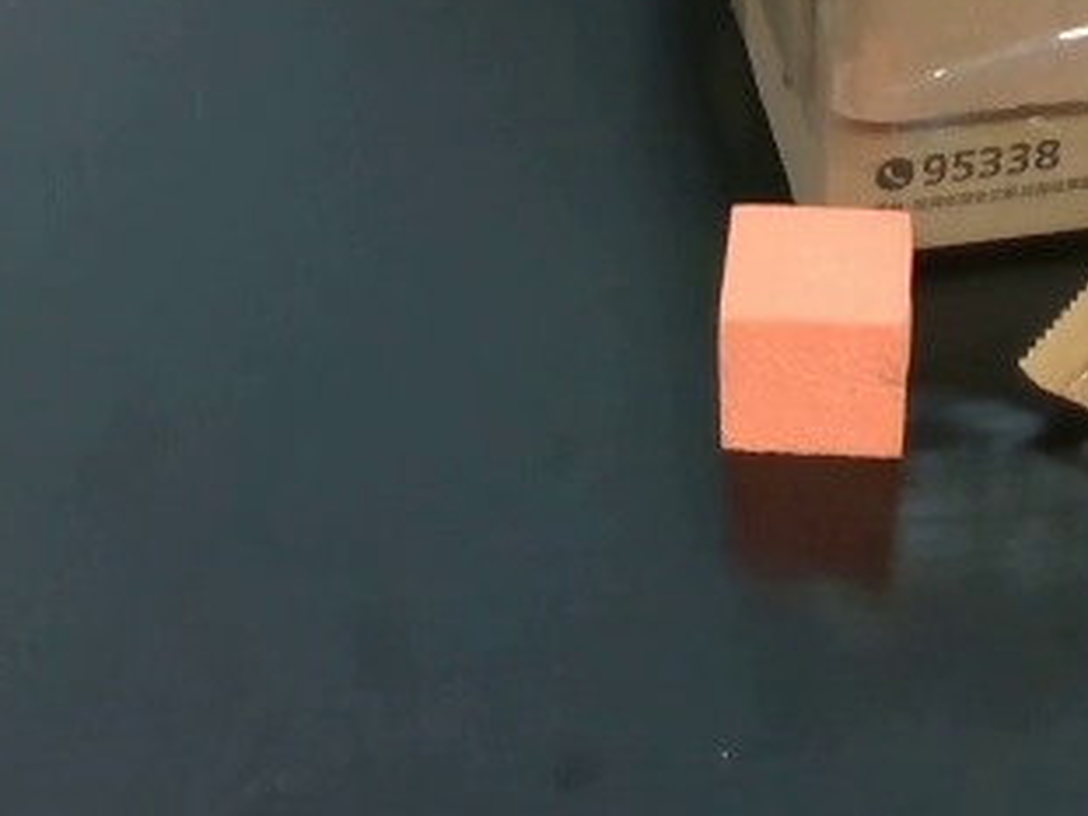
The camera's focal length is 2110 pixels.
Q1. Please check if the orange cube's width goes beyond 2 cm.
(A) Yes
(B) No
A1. (A)

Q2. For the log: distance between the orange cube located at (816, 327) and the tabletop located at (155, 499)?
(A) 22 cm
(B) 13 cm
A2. (B)

